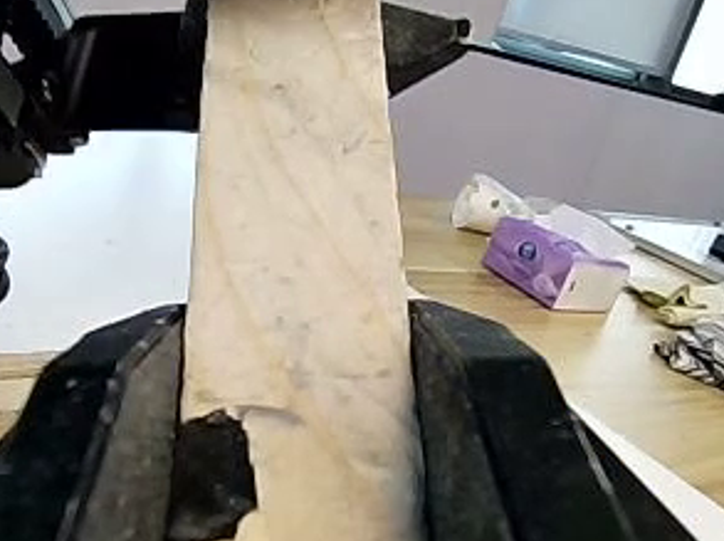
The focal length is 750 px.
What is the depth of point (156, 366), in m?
0.082
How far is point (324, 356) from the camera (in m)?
0.092
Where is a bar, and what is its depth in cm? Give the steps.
Pixel: (295, 250)
Opposite edges: (185, 316), (405, 304)
Size in the image = sqrt((405 - 185)**2 + (316 - 304)**2) = 220 px
Physical size ~ 2.8 cm
Depth = focal length * physical size / size in the image = 750 * 2.8 / 220 = 9.5 cm
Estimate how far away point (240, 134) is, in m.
0.113
